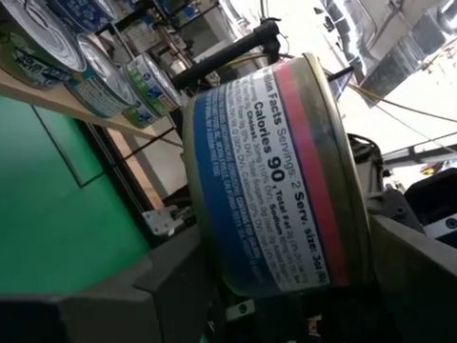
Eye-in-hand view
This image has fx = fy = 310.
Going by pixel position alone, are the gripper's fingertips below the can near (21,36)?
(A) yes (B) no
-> (A) yes
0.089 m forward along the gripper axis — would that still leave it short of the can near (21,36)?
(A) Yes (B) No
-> (A) Yes
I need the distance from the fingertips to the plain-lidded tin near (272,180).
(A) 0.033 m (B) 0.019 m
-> (A) 0.033 m
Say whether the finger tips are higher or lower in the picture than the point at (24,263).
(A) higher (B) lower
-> (A) higher
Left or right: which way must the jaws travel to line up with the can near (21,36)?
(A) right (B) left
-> (B) left
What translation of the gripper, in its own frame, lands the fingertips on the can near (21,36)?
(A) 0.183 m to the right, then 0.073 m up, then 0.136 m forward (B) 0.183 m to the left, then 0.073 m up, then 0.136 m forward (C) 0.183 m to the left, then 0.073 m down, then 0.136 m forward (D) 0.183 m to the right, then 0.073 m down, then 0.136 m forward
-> (B) 0.183 m to the left, then 0.073 m up, then 0.136 m forward
